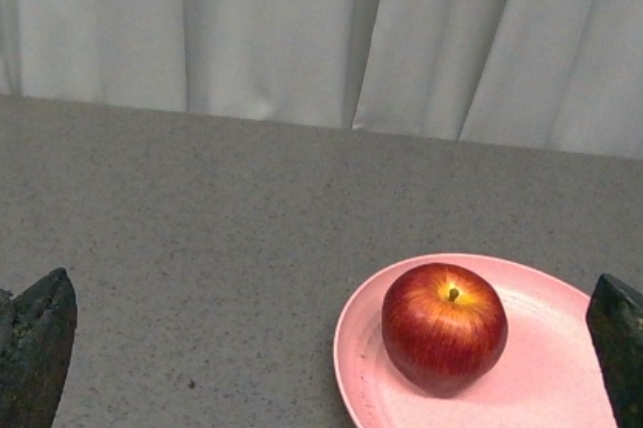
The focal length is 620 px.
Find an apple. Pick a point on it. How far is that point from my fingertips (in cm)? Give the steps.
Where the fingertips would meet: pixel (331, 294), depth ≈ 10.2 cm
Apple: pixel (444, 319), depth ≈ 38.2 cm
Ahead = object depth − fingertip depth = 38.2 − 10.2 = 28.0 cm
Right of the fingertips ≈ 9.9 cm
Down from the fingertips ≈ 6.6 cm
Distance = √(ahead² + right² + down²) = √(28.0² + 9.9² + 6.6²) = 30.4 cm
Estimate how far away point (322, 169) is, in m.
0.665
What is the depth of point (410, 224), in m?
0.589
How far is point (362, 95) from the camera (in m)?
0.702
